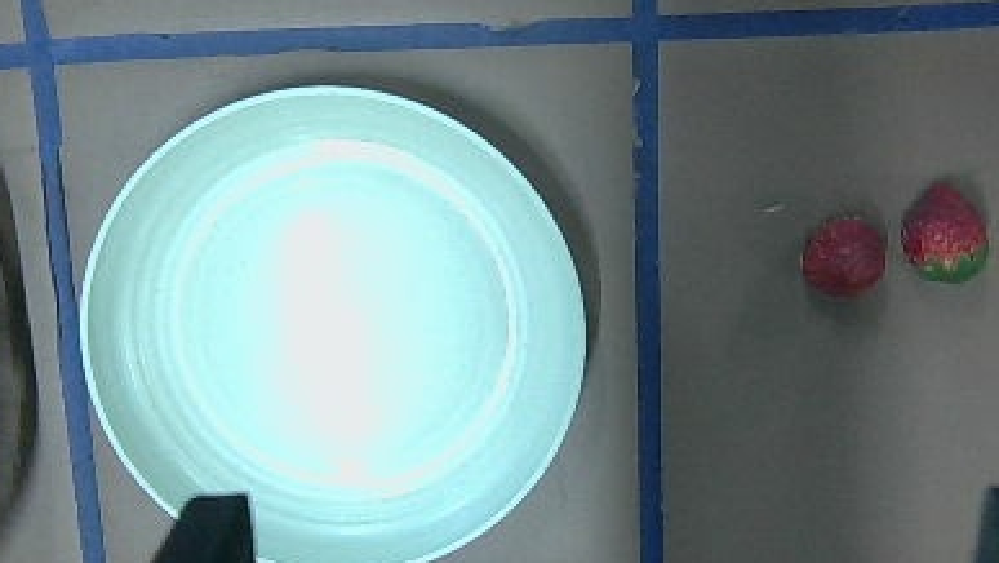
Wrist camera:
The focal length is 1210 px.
Question: tcp to the strawberry located at (946, 233) along the approach axis, how far
Use inches. A rough figure will do.
Answer: 12 inches in the pointing direction.

Question: Relative to the gripper, how far over to the left or right is the plate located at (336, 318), in inches? A rough figure will do.
Answer: Close to 4 inches left.

Question: what depth is the plate at
Use inches. A rough figure will do.
Answer: Approximately 19 inches.

Question: The strawberry located at (946, 233) is to the right of the end effector, true?
Answer: yes

